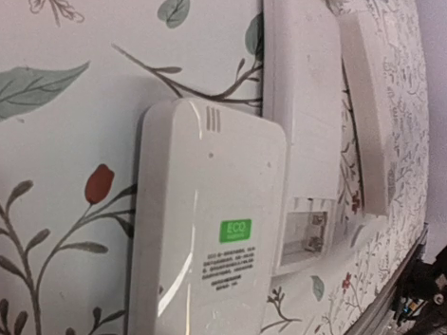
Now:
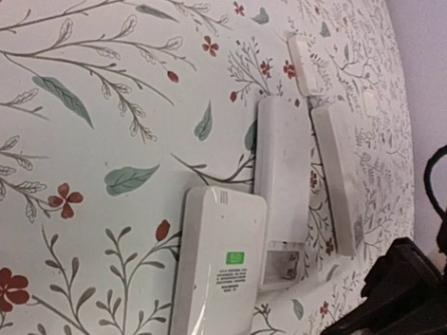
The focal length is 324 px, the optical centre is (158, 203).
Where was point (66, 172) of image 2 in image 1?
out of view
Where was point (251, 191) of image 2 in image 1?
[259, 116]
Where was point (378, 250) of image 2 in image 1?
[399, 205]
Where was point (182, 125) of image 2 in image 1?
[135, 0]
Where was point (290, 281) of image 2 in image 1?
[315, 256]
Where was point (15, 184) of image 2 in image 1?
out of view
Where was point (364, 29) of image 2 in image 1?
out of view
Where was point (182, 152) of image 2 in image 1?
[135, 43]
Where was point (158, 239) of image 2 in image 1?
[92, 201]
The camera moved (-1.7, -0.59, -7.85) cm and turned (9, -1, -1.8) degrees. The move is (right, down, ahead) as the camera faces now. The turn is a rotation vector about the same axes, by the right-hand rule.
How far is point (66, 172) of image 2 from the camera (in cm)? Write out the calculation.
Same point in image 1: out of view, so can't triangulate
Depth by eye: about 13.7 cm
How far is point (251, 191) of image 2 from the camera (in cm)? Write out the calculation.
Same point in image 1: (259, 116)
Lens distortion: too large to triangulate
Depth by eye: about 20.8 cm
